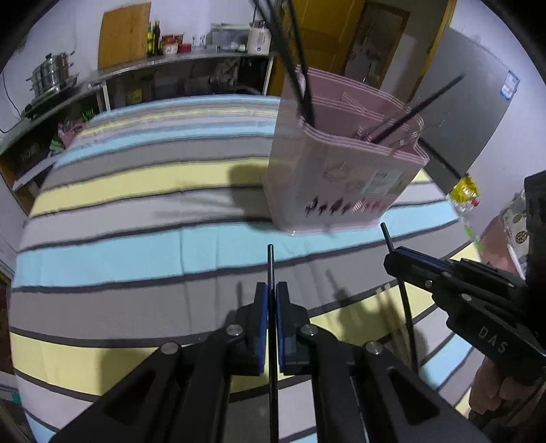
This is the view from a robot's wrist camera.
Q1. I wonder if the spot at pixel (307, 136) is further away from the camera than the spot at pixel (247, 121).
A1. No

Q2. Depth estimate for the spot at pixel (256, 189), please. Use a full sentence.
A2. In this image, the depth of the spot at pixel (256, 189) is roughly 238 mm.

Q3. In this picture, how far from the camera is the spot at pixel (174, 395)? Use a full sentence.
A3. Seen from the camera, the spot at pixel (174, 395) lies at a depth of 47 mm.

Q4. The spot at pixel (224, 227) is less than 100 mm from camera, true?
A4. No

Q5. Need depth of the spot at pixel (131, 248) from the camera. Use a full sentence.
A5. The camera's distance to the spot at pixel (131, 248) comes out to 167 mm.

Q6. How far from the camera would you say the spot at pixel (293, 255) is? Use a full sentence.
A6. The z-distance from the camera to the spot at pixel (293, 255) is 199 mm.

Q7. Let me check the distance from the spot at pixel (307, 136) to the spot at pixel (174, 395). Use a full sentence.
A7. The distance of the spot at pixel (307, 136) from the spot at pixel (174, 395) is about 158 mm.

